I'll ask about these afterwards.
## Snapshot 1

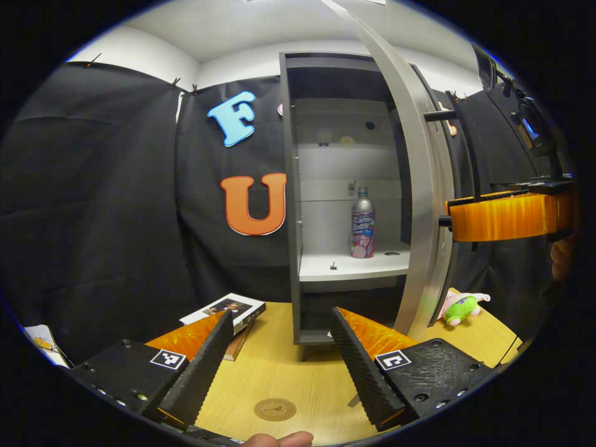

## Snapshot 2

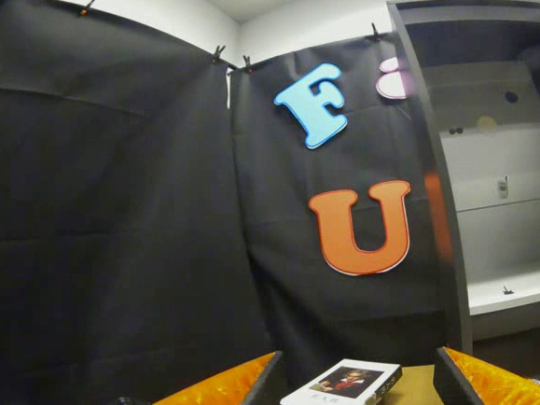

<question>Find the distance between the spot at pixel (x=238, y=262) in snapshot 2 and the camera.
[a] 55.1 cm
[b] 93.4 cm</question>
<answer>b</answer>
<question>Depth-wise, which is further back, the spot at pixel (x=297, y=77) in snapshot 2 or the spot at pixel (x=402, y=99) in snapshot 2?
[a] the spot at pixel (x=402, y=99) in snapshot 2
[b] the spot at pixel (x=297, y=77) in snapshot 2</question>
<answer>b</answer>
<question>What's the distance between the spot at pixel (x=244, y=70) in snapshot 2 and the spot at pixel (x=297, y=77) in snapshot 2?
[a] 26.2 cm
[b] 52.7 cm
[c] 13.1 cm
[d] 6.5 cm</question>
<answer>a</answer>
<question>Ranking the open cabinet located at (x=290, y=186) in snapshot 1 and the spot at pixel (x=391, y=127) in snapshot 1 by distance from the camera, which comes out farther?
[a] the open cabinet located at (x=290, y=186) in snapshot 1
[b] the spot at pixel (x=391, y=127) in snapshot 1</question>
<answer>b</answer>
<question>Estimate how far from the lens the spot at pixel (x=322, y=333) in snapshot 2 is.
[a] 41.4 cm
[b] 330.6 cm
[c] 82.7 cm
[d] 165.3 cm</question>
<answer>c</answer>
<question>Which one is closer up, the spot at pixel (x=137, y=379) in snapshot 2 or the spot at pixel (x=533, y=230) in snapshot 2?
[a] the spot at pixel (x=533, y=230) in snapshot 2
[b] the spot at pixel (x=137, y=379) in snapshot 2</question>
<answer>a</answer>
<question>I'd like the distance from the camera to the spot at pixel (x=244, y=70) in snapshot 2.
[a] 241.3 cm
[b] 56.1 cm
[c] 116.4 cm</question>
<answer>c</answer>
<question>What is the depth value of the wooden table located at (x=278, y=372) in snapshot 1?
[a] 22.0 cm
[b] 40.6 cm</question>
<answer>b</answer>
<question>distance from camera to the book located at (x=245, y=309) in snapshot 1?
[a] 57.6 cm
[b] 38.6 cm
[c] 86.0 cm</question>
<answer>a</answer>
